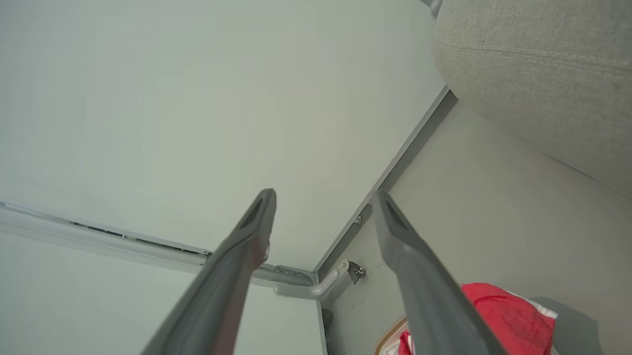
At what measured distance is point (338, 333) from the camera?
0.827 metres

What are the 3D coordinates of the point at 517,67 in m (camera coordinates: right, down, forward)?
(0.184, -0.100, 0.213)

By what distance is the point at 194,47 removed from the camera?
0.532 m

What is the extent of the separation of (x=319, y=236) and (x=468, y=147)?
0.550 m

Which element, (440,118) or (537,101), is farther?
(440,118)

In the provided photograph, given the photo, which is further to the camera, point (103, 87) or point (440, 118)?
point (440, 118)

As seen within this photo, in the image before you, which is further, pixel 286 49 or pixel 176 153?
pixel 176 153

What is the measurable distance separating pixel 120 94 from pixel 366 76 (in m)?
0.588

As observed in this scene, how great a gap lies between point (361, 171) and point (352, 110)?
0.644 ft

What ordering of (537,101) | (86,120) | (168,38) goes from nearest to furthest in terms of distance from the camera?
1. (537,101)
2. (168,38)
3. (86,120)

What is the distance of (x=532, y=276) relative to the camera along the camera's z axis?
0.397 meters

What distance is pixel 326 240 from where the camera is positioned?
898 millimetres

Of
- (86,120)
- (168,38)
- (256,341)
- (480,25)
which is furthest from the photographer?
(256,341)

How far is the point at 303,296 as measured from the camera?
83.7cm

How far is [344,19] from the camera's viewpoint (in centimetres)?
53.9

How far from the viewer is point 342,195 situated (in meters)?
0.797

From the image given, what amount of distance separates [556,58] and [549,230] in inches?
14.03

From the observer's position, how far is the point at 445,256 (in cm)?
55.9

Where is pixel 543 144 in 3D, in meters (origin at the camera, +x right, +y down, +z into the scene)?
(0.284, -0.041, 0.291)

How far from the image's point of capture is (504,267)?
0.440 metres

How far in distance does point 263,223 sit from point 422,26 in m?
0.655

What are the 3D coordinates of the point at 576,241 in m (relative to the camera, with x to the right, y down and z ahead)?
(0.407, 0.101, 0.358)

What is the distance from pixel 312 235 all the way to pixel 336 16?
0.671 meters
